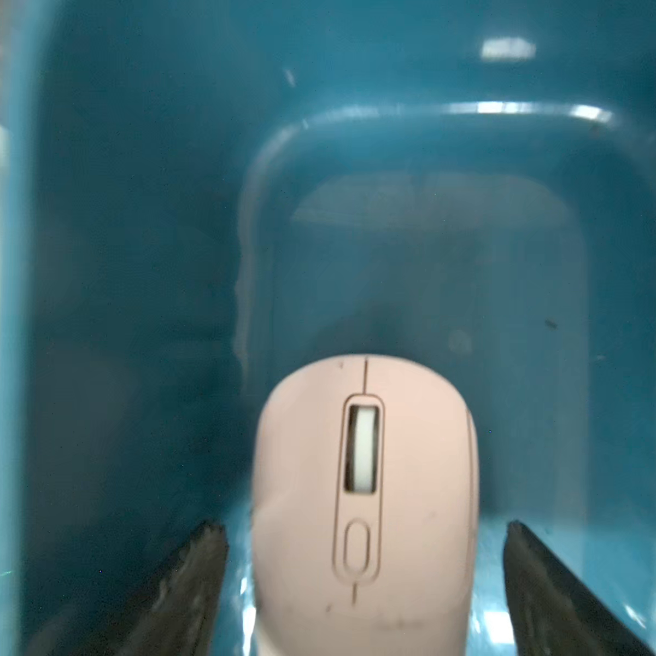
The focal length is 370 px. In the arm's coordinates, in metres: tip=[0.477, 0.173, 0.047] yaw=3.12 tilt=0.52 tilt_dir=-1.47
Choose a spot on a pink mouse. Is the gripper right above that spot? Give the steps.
Pink mouse: at (365, 482)
Going straight down, the gripper lands at: (370, 538)
Error right in the image ≈ 0.000 m
Error up in the image ≈ 0.015 m
Image right, in the arm's axes = (cos(yaw), sin(yaw)) = (cos(3.12), sin(3.12)) = (-1.000, 0.022)
Image up, in the arm's axes = (-sin(yaw), cos(yaw)) = (-0.022, -1.000)
Move = error right * image right + error up * image up = 0.000 * (-1.000, 0.022) + 0.015 * (-0.022, -1.000) = (0.000, -0.015) m
New position = tip + move = (0.477, 0.173) + (0.000, -0.015) = (0.477, 0.158) m
Distance to move = sqrt(0.000^2 + (-0.015)^2) = 0.015 m
Lined up (within 0.02 m)? 0.015 < 0.02, so yes
